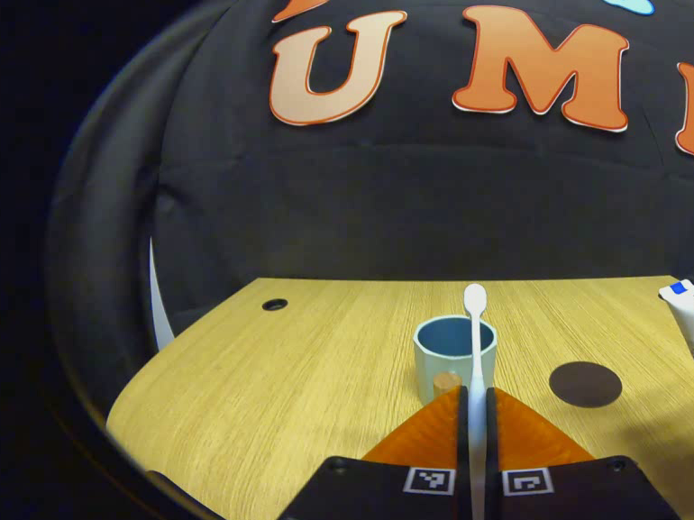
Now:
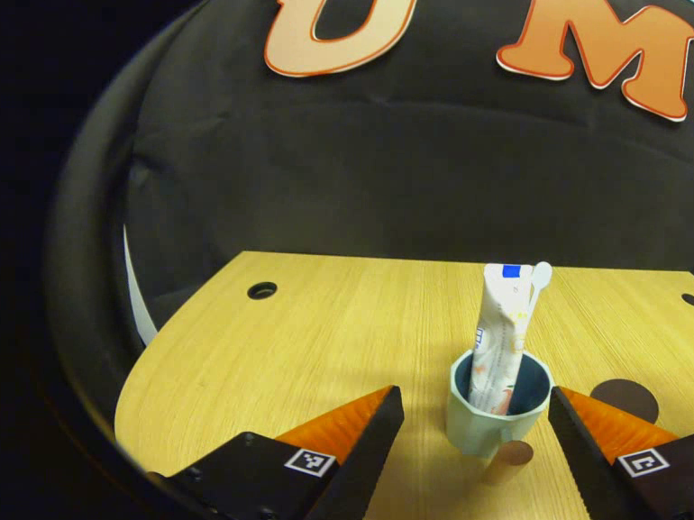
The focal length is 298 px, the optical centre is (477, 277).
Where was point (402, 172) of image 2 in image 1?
[389, 204]
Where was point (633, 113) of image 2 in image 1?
[576, 131]
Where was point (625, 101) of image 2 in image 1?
[567, 121]
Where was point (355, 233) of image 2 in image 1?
[354, 259]
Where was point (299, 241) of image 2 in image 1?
[307, 268]
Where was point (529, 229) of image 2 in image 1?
[506, 246]
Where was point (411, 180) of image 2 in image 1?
[397, 211]
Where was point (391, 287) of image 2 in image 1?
[384, 301]
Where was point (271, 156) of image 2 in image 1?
[282, 194]
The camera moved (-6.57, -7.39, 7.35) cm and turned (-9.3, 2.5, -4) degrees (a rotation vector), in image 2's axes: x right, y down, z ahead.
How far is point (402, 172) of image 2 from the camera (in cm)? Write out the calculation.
Match in image 1: (389, 204)
Lens distortion: too large to triangulate
Depth ≈ 47.4 cm
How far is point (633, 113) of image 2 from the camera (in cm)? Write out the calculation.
Match in image 1: (576, 131)
Lens distortion: too large to triangulate
Depth ≈ 40.9 cm
